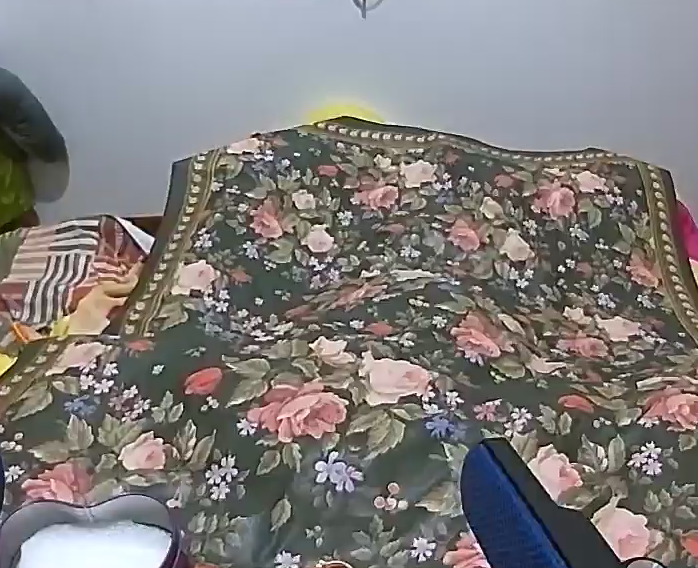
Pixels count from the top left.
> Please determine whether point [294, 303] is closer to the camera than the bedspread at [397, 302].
No.
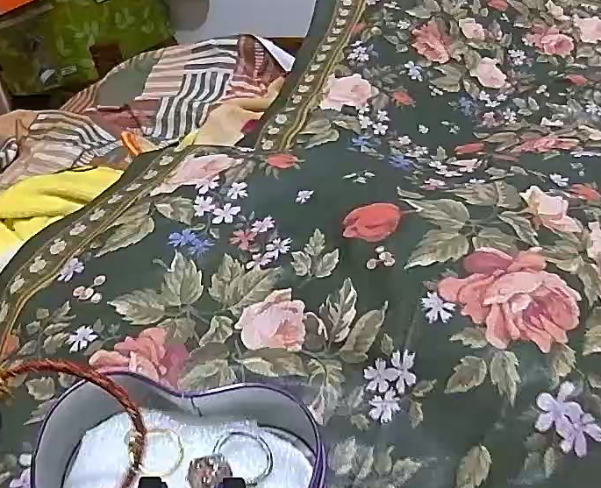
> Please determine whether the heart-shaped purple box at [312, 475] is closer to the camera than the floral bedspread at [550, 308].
Yes.
